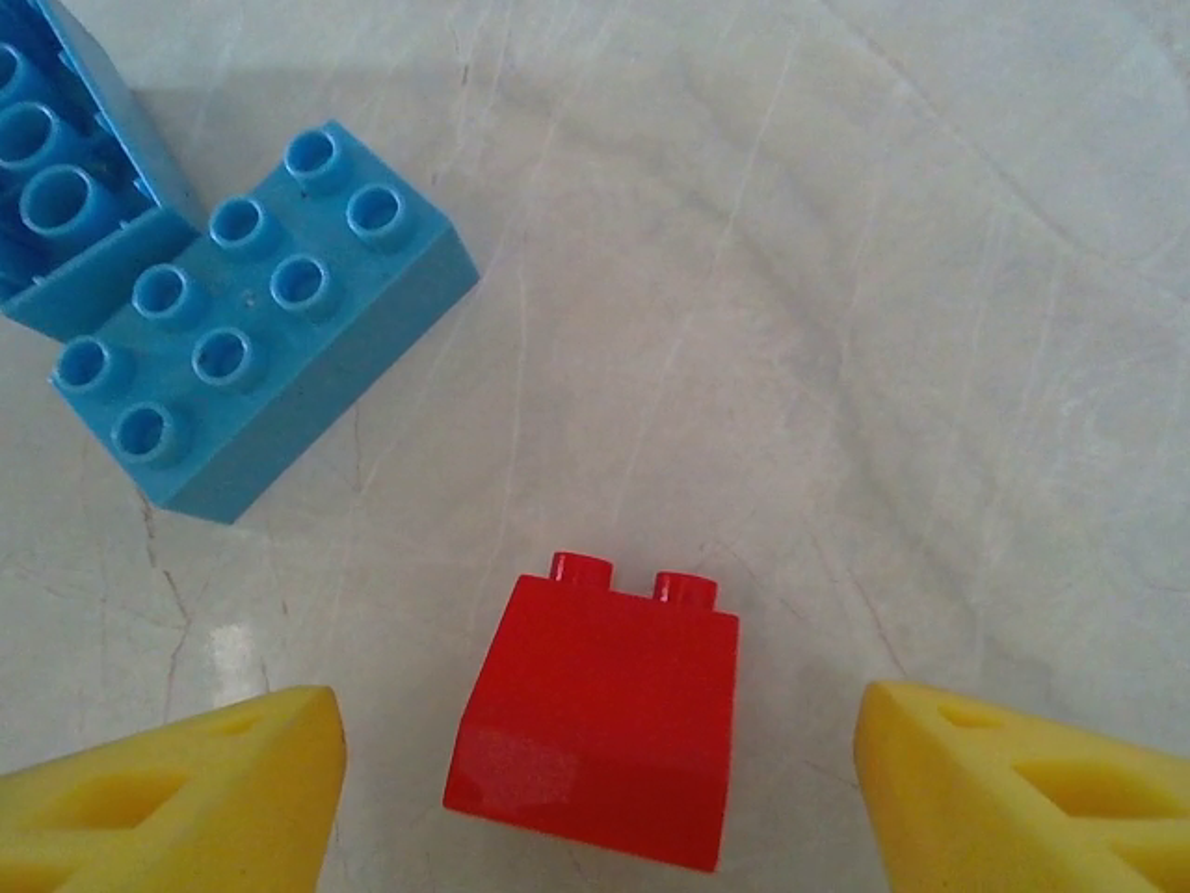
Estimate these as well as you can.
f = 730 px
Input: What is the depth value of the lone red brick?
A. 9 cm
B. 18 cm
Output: A.
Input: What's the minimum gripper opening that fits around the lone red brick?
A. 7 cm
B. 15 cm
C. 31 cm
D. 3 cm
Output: D.
